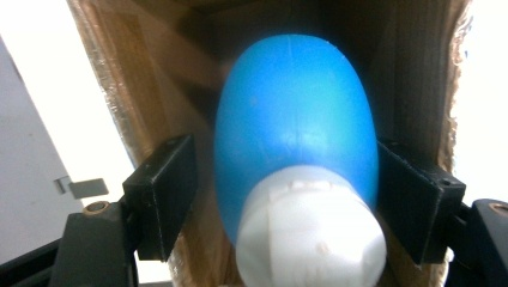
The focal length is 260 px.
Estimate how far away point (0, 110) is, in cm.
95.0
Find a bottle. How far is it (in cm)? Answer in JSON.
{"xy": [295, 160], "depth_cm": 6.9}
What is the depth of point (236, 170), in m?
0.074
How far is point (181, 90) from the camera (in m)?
0.125
